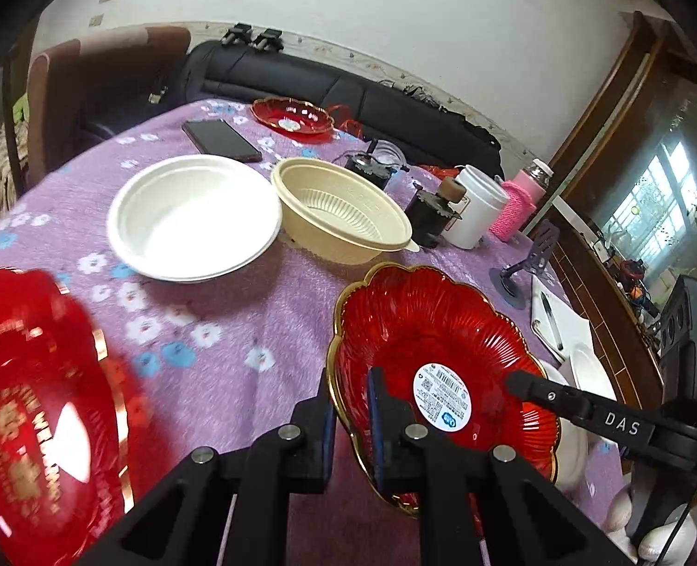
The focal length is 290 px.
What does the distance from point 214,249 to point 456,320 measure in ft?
0.62

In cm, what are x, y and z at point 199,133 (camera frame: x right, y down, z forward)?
(-22.1, -22.6, 33.9)

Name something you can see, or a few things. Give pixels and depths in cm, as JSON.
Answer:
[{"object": "purple flowery tablecloth", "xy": [242, 323], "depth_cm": 18.7}, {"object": "white bowl", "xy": [194, 219], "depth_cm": 21.3}, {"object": "cream bowl", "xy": [342, 216], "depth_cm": 32.1}, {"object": "phone", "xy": [222, 140], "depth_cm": 34.4}, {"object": "red plate", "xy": [439, 360], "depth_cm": 17.0}]

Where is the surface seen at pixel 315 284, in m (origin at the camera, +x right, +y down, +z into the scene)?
(-0.027, 0.001, 0.238)

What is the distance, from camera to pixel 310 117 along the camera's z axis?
0.51m

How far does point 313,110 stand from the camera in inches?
20.11

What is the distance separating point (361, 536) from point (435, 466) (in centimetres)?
11.6

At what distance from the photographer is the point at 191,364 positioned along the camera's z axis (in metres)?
0.15

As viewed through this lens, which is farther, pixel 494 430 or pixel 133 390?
pixel 494 430

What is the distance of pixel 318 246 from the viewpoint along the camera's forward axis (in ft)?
0.79

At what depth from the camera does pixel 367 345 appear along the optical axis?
0.474ft

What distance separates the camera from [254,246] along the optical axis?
0.593 feet

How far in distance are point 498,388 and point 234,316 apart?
0.19m

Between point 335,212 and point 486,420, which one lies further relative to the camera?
point 335,212

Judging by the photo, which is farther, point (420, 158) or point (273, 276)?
point (420, 158)

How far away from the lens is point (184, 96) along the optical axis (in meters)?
1.02

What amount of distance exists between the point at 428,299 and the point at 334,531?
0.518ft

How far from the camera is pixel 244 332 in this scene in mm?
182
